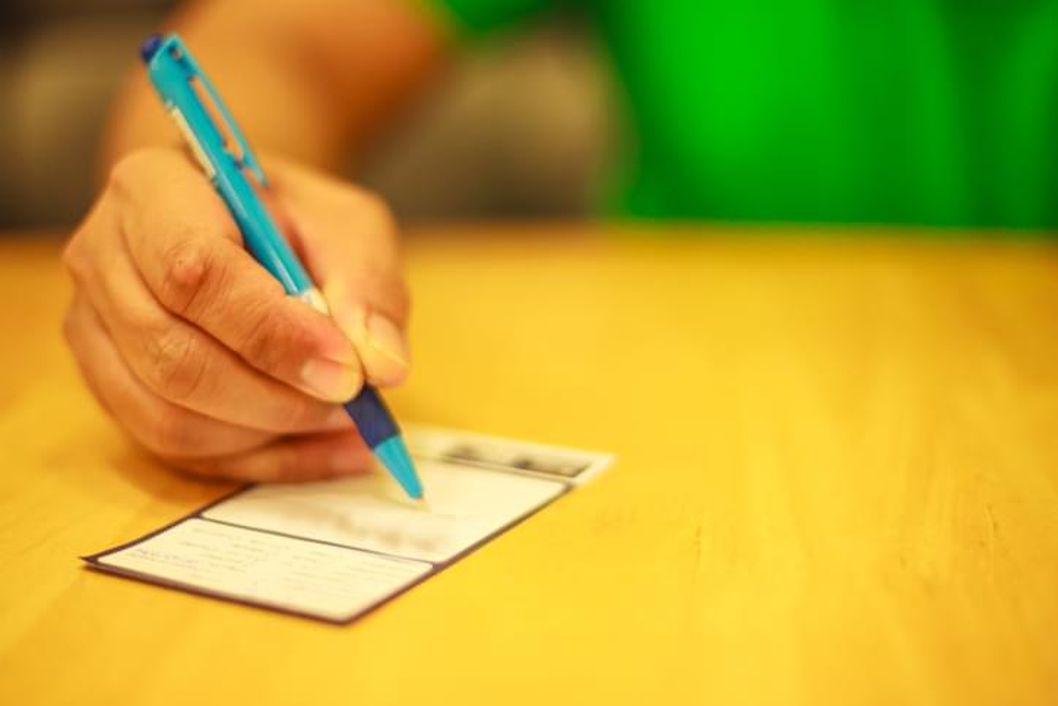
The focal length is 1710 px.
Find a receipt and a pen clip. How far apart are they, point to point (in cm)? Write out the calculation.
Receipt: pixel (352, 529), depth ~ 39.3 cm
Pen clip: pixel (225, 116), depth ~ 44.3 cm
Offset in the image plane ~ 10.9 cm
Depth offset = 44.3 - 39.3 = 5.0 cm
Total distance = sqrt(offset in the image plane**2 + depth offset**2) = sqrt(10.9**2 + 5.0**2) = 12.0 cm
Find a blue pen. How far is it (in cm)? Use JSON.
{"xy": [259, 222], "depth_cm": 41.9}
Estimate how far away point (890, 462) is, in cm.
42.8
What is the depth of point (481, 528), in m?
0.39
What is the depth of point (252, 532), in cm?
39.2
